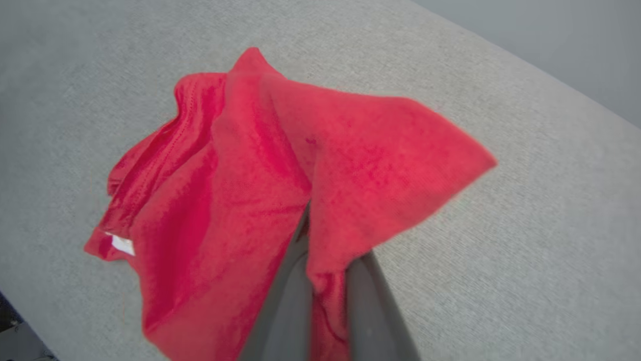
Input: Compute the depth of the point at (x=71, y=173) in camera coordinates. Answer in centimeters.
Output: 20.2 cm
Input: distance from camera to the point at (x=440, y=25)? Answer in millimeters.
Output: 287 mm
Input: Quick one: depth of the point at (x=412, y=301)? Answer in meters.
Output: 0.178 m
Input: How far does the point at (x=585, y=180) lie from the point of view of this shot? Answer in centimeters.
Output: 22.2 cm
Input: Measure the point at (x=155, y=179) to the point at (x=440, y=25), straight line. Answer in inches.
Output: 13.1 in
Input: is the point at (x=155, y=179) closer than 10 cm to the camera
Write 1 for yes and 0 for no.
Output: 0
